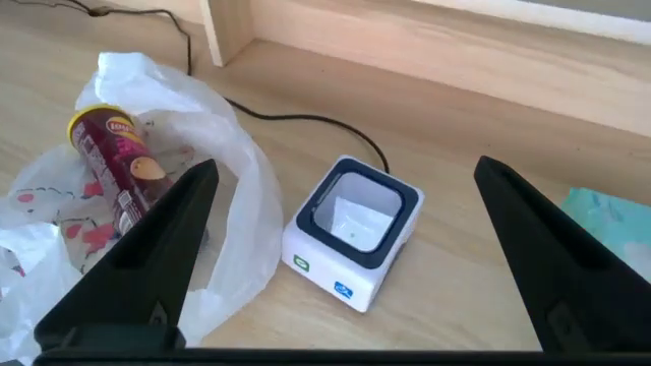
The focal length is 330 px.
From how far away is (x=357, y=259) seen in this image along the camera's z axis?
0.26m

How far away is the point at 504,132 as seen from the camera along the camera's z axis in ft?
1.56

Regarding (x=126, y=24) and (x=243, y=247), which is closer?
(x=243, y=247)

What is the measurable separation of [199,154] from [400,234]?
0.26 m

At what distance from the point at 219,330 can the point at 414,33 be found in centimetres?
45.9

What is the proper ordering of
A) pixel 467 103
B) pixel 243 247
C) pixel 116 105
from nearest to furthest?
pixel 243 247 < pixel 116 105 < pixel 467 103

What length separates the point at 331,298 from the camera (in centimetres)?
30.6

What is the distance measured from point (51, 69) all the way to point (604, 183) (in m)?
0.82

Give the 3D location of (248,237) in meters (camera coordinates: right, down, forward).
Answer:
(-0.056, 0.038, 0.244)

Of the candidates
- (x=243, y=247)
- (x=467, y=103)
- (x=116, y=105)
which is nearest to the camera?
(x=243, y=247)

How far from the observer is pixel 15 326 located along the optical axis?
238 mm

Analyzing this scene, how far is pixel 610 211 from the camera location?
0.31 meters

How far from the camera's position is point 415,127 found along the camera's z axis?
468 mm

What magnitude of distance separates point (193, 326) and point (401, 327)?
0.17 m

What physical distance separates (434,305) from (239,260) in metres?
0.19

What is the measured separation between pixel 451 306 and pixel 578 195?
0.18 meters

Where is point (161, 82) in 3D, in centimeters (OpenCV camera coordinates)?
(-14.4, -9.1, 28.9)

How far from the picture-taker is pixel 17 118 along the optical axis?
0.44m

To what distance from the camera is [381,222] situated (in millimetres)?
280

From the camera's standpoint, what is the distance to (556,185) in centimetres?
41.7

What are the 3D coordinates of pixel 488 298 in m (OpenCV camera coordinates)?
(0.160, 0.109, 0.318)

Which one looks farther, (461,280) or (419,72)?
(419,72)

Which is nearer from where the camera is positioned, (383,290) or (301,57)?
(383,290)
